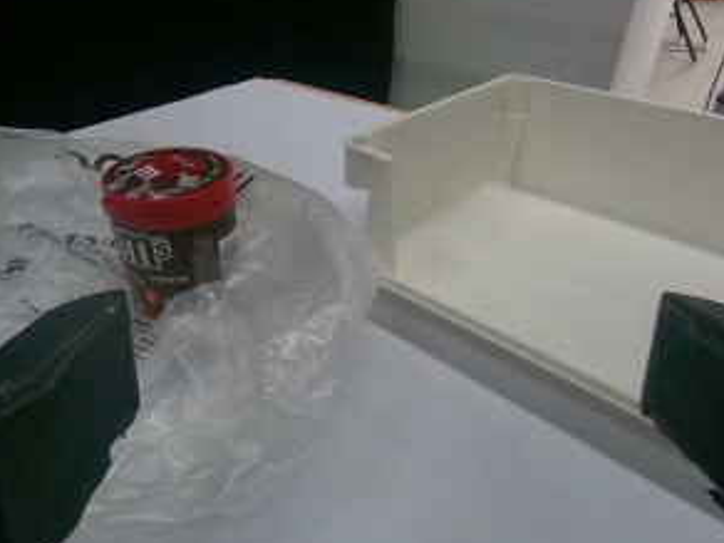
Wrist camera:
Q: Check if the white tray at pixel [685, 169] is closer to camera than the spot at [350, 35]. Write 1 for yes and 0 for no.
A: 1
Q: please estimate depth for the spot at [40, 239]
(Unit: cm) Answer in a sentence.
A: From the viewpoint of this photo, the spot at [40, 239] is 32.9 centimetres away.
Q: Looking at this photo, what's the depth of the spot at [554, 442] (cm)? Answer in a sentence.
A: In camera coordinates, the spot at [554, 442] has a depth of 23.1 centimetres.
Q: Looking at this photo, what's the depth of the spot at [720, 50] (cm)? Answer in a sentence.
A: The camera is separated from the spot at [720, 50] by 358.1 centimetres.
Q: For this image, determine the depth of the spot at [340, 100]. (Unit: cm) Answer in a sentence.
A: The camera sees the spot at [340, 100] at a depth of 59.8 centimetres.
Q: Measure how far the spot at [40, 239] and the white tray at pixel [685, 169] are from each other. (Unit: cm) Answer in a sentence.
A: The vector from the spot at [40, 239] to the white tray at pixel [685, 169] has a length of 41.0 centimetres.
